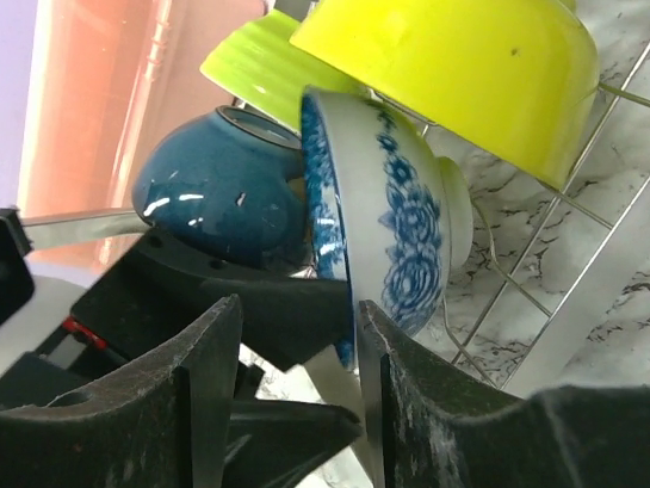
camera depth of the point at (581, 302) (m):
0.144
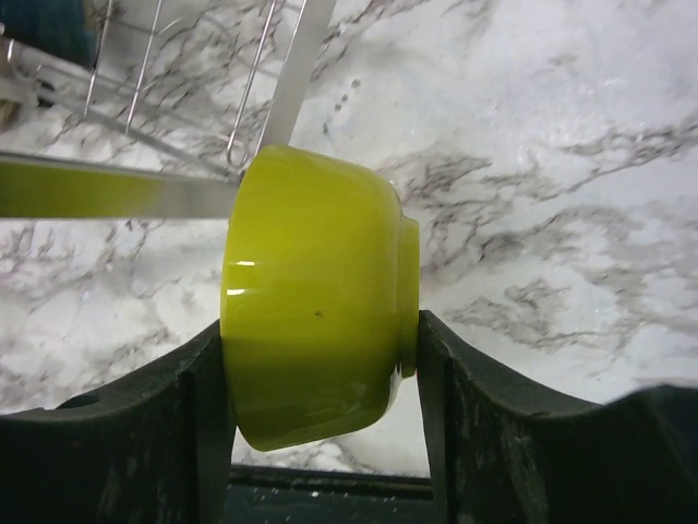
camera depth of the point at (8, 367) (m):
0.443
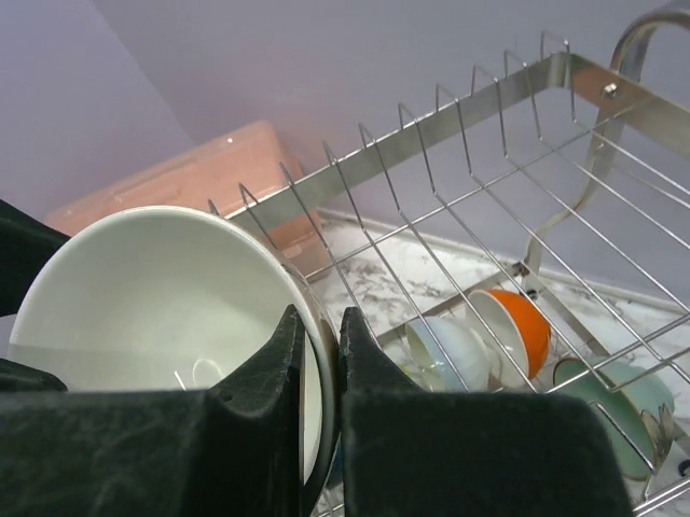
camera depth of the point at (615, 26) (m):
0.353
